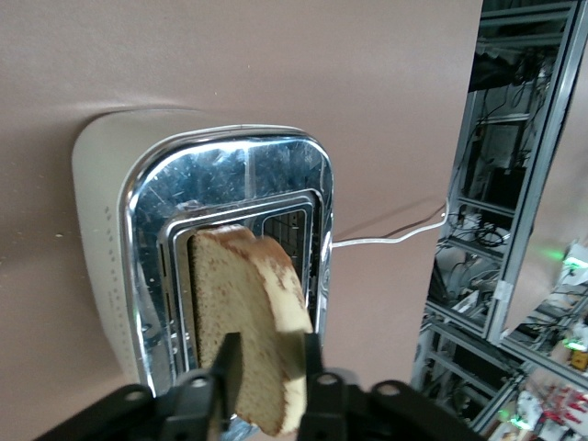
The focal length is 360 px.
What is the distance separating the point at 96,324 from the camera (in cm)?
35.9

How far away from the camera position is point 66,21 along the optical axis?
0.891 feet

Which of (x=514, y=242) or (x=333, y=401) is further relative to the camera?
(x=514, y=242)

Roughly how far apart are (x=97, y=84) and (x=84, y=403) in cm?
32.6

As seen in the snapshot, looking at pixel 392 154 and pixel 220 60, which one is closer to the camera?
pixel 220 60

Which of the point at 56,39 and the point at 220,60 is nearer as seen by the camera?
the point at 56,39

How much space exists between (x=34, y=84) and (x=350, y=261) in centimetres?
46.6

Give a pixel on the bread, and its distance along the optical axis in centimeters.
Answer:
[243, 303], 17.9 centimeters

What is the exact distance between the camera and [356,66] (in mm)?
470

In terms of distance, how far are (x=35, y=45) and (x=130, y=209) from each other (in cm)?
19.4

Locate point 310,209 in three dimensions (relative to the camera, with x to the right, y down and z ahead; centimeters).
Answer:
(1.0, -0.8, 25.0)

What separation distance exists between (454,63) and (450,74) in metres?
0.019

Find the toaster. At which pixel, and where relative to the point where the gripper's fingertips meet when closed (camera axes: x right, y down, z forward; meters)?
(101, 230), offset (-0.103, -0.055, 0.043)

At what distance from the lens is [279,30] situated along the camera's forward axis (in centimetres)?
38.5

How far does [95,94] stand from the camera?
0.297m

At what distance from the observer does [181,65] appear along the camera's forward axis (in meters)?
0.333

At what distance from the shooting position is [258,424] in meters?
0.184

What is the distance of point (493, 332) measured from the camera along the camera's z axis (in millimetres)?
1301

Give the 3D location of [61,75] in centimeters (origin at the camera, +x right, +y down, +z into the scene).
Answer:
(-18.7, -11.6, 28.0)
